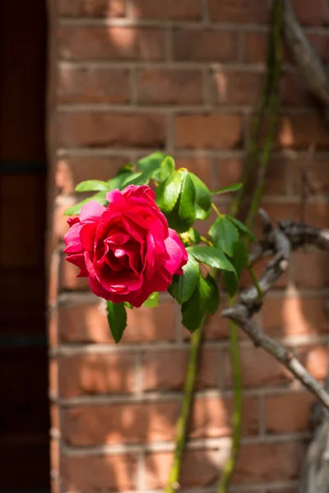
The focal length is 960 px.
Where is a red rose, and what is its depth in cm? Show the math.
Location: (125, 246)
Endpoints: (82, 208), (168, 285)
Apparent size = sqrt((168 - 82)**2 + (285 - 208)**2) = 115 px
True size ~ 10.5 cm
Distance from the camera = focal length * true size / apparent size = 960 * 10.5 / 115 = 87.7 cm
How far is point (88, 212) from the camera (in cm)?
89.5
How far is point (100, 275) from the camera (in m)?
0.876
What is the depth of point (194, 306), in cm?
96.2
